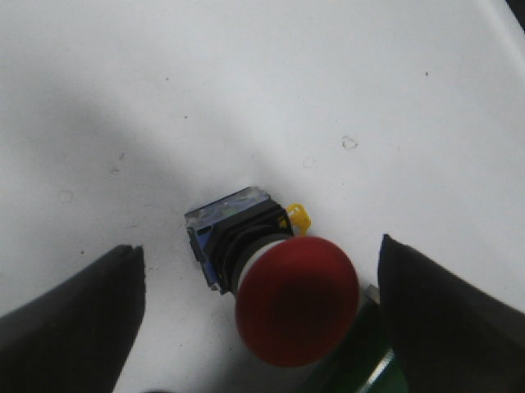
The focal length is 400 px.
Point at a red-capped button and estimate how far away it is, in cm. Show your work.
Pixel: (296, 307)
Endpoints: (250, 349), (345, 254)
Apparent size = √((345 - 250)² + (349 - 254)²) = 134 px
Actual size ≈ 3.8 cm
Depth = focal length × actual size / apparent size = 400 × 3.8 / 134 = 11.3 cm
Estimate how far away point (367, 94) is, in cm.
19.8
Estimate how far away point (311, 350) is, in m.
0.12
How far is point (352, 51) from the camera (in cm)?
19.2
